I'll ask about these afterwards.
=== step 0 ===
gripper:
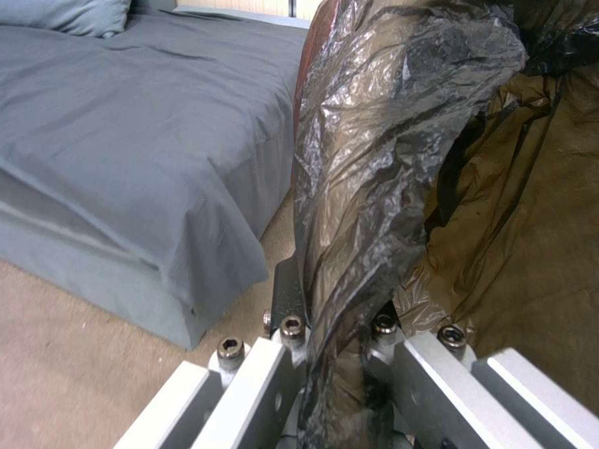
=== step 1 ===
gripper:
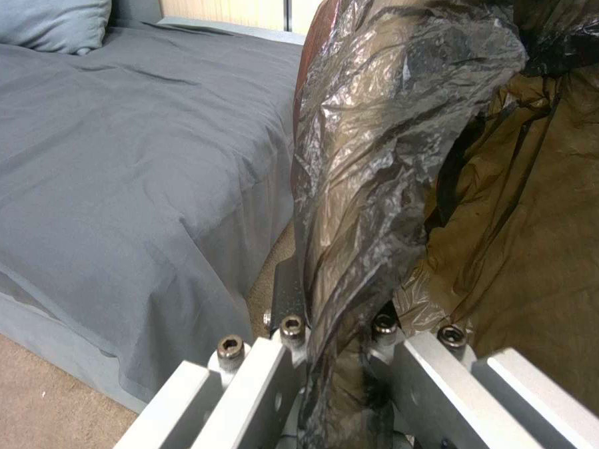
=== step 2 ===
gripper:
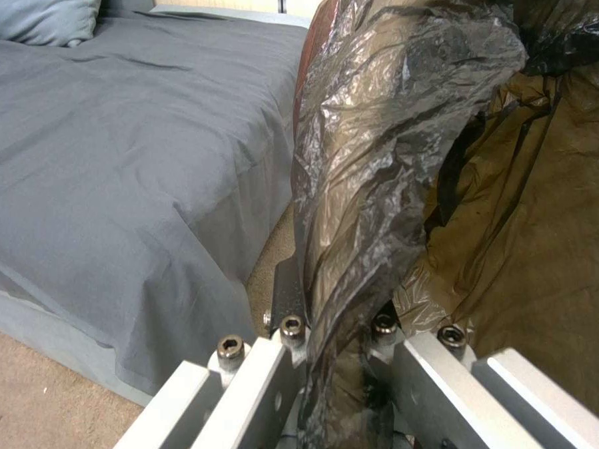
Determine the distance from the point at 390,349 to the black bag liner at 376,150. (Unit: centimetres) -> 4.6
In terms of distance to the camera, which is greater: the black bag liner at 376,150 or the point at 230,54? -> point at 230,54
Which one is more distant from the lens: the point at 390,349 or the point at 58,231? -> point at 58,231
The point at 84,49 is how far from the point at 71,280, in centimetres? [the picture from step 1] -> 61.9
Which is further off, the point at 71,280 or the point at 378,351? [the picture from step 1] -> point at 71,280
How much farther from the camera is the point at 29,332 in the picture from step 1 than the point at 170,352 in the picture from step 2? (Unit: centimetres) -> 17.3
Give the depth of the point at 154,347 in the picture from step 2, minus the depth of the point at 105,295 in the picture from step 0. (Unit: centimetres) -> -27.6
